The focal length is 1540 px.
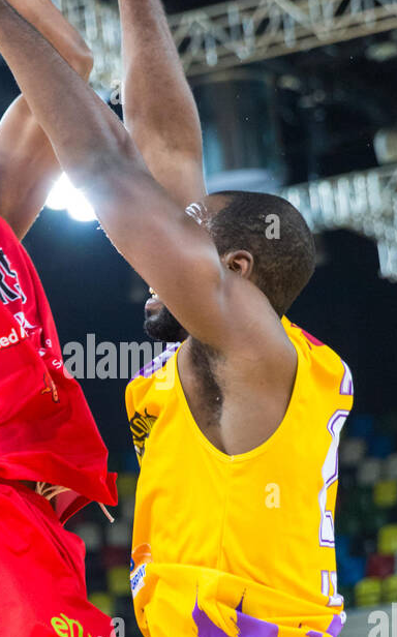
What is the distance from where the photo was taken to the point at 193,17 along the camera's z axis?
1079 cm

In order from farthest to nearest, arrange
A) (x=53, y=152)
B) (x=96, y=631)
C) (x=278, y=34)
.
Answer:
(x=278, y=34), (x=53, y=152), (x=96, y=631)

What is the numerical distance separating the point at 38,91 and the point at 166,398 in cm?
67

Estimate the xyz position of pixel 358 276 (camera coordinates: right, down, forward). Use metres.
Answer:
(1.47, -0.38, 14.36)

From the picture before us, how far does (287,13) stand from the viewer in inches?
429

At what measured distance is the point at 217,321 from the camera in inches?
117

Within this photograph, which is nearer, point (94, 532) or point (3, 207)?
point (3, 207)

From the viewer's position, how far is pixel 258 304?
3080 mm

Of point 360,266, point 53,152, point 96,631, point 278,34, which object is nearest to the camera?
point 96,631

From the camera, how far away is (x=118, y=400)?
14211mm

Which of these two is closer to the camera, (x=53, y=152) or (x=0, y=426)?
(x=0, y=426)

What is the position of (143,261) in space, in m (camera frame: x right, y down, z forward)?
(-0.10, -0.11, 2.88)

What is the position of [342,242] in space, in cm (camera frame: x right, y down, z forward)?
(135, -71, 1462)

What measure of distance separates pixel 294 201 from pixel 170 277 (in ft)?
33.5

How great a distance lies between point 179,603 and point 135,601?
189mm

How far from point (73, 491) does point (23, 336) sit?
36 centimetres

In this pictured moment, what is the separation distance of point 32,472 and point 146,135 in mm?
935

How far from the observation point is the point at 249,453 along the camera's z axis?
3.05 meters

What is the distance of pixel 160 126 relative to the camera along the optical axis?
12.1 feet

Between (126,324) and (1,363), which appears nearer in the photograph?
(1,363)

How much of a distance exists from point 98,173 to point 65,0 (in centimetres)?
756

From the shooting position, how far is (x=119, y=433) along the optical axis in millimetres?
13920

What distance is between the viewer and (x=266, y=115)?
1114 centimetres
